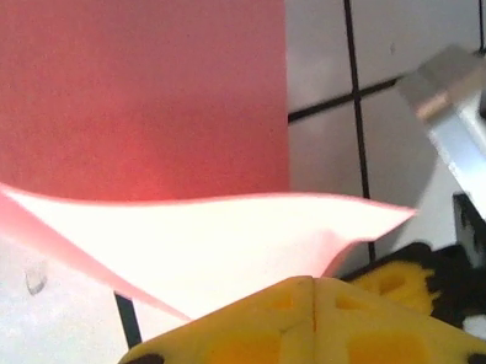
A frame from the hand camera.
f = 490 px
Question: Could you work out the full three-part move from my fingertips to the sheet at 94,12?
Answer: Should be 51 millimetres to the left, 45 millimetres up and 46 millimetres forward.

